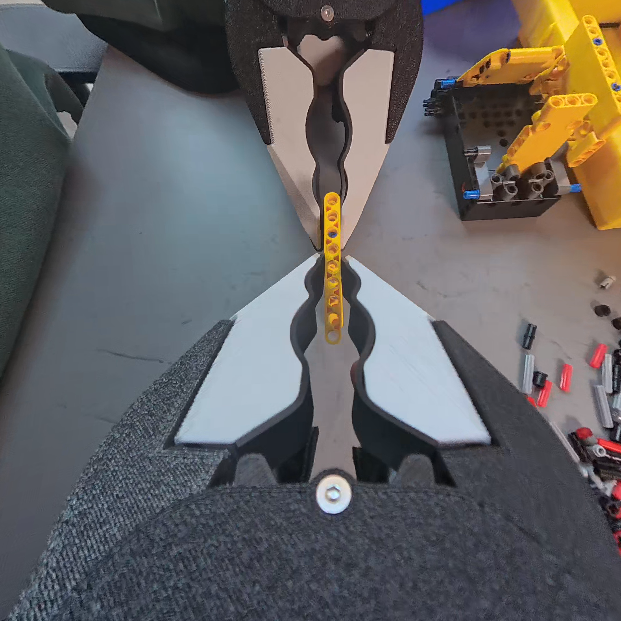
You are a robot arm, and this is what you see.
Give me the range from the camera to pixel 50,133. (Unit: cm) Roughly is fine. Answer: 21cm
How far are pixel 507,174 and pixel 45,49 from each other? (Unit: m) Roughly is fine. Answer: 0.47m
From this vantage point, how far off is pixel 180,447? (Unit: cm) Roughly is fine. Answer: 7cm
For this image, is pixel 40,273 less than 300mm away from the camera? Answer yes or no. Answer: yes
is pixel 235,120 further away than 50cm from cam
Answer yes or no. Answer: no
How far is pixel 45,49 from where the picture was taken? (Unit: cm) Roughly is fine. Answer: 34cm
